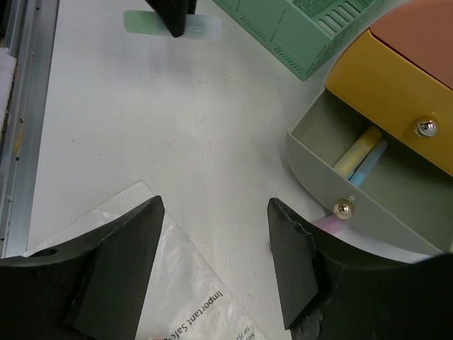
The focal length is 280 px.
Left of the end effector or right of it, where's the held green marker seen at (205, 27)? Left.
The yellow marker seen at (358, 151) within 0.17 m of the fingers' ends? Nope.
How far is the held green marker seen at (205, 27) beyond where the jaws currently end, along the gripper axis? About 0.226 m.
